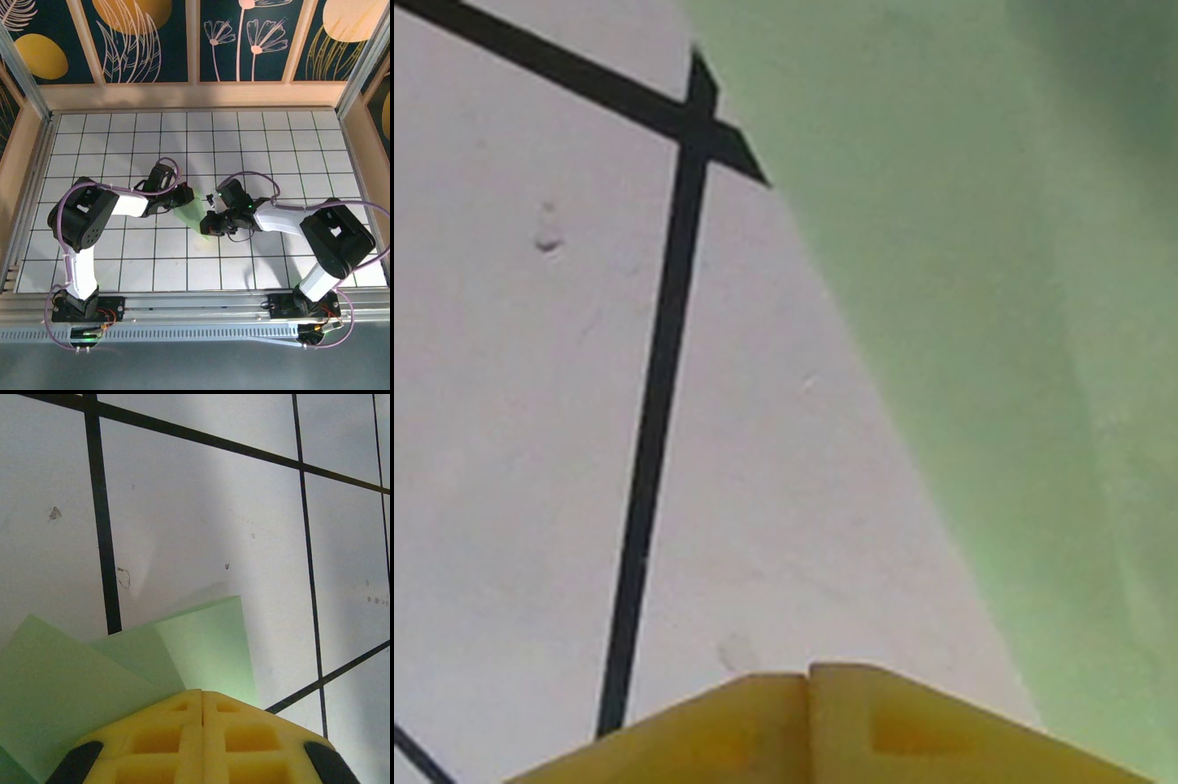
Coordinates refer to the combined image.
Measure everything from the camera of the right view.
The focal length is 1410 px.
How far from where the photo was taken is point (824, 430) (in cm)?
12.5

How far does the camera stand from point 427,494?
172 millimetres

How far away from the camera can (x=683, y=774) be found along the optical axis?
0.08 m

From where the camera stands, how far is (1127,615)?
10.8 cm

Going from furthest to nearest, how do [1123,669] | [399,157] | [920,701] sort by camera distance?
1. [399,157]
2. [1123,669]
3. [920,701]

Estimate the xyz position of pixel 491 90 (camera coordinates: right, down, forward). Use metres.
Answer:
(-0.030, -0.031, 0.142)

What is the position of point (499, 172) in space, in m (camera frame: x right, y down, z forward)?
(-0.030, -0.023, 0.145)

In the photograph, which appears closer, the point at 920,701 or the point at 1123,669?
the point at 920,701

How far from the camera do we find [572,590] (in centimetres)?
15.6

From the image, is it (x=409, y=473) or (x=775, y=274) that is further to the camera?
(x=409, y=473)

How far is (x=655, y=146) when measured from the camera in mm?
128

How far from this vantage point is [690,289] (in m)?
0.13

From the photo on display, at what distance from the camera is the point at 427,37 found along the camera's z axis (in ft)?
0.48

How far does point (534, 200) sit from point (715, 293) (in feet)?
0.08

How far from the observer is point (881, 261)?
115 millimetres

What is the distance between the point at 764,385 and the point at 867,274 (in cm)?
1.7

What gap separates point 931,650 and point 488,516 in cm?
6.2

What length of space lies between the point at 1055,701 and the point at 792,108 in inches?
2.07

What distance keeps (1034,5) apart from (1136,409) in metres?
0.03

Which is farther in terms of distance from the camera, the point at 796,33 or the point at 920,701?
the point at 796,33

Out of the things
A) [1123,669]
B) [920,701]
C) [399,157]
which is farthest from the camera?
[399,157]

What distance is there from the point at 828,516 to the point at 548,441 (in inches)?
1.53

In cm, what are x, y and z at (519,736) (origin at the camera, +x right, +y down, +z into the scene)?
(-3.2, 4.1, 17.2)
